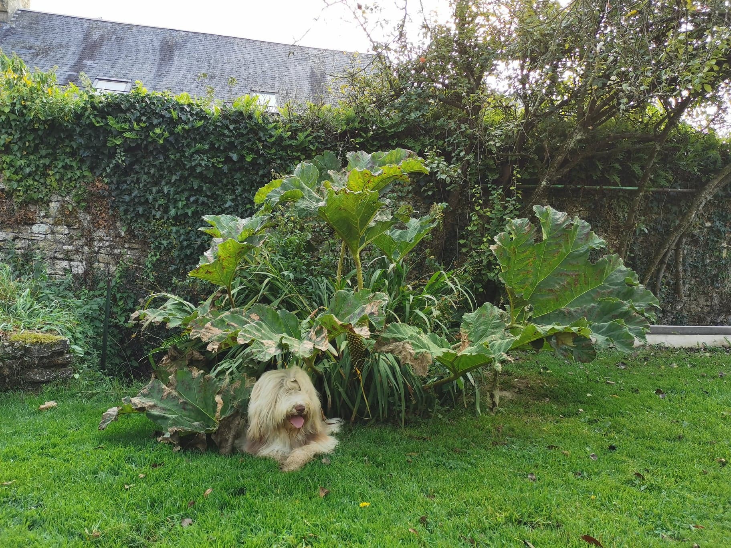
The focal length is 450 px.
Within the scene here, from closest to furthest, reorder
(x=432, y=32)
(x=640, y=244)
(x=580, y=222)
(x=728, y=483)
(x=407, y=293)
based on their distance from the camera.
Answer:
(x=728, y=483), (x=580, y=222), (x=407, y=293), (x=432, y=32), (x=640, y=244)

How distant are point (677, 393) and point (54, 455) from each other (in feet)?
14.5

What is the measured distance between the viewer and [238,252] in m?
2.91

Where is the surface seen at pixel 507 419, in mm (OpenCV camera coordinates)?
(990, 1010, 3125)

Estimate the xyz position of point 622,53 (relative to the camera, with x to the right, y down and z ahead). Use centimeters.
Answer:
(230, -197, 403)

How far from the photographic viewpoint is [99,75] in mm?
10062

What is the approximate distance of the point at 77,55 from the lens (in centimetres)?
1065

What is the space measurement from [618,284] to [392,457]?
1834 millimetres

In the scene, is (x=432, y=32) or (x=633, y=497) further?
(x=432, y=32)

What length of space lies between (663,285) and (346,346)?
228 inches

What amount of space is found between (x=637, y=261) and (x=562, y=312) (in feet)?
14.9

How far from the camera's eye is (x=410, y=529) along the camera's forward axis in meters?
1.86

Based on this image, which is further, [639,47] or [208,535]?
[639,47]

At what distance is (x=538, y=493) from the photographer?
2.13 meters

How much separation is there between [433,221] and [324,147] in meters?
2.10

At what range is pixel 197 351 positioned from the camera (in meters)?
3.37

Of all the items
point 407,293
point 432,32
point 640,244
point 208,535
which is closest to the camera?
point 208,535

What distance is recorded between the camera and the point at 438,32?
5.50 metres

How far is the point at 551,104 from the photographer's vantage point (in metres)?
5.42

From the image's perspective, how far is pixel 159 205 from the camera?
5387 millimetres

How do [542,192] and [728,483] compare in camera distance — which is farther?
[542,192]

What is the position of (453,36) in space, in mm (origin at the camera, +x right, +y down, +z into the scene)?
(1070, -2881, 5445)

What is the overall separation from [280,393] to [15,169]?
15.7ft
